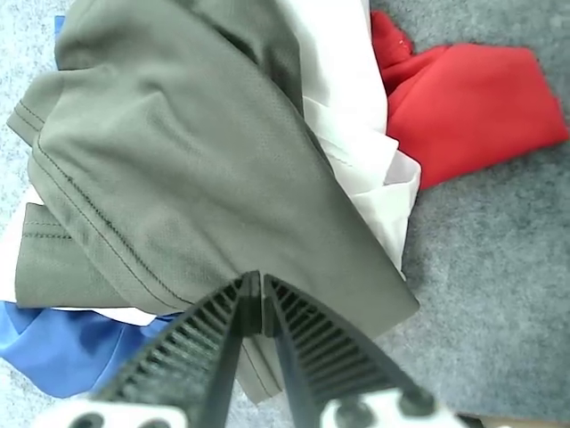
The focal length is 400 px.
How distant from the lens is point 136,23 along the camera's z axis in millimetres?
192

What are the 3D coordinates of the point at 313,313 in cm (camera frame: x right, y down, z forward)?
(0.8, 2.7, 11.0)

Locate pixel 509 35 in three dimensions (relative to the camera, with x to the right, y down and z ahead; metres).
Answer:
(0.117, -0.093, 0.207)

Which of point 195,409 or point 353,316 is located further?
point 353,316

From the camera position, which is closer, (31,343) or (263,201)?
(263,201)

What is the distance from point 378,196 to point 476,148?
57 millimetres

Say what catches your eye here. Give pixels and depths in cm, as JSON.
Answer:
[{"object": "white shirt", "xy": [347, 97], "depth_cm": 18.5}, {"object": "red shirt", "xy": [463, 107], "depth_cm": 19.1}, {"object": "blue shirt", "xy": [52, 356], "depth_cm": 22.3}, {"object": "grey shirt", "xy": [178, 160], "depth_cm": 18.5}]

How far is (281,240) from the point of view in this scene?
0.18m

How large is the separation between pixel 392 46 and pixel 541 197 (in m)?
0.11

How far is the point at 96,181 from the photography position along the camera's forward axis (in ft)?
0.69

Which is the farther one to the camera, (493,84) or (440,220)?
(440,220)

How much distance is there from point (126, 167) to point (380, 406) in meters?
0.17

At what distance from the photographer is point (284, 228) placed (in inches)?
7.06

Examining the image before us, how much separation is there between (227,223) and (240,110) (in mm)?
55

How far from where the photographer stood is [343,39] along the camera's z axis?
0.19m

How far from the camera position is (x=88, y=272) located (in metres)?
0.20

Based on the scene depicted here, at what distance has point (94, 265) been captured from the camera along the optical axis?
0.662 ft

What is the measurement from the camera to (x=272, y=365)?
0.738ft
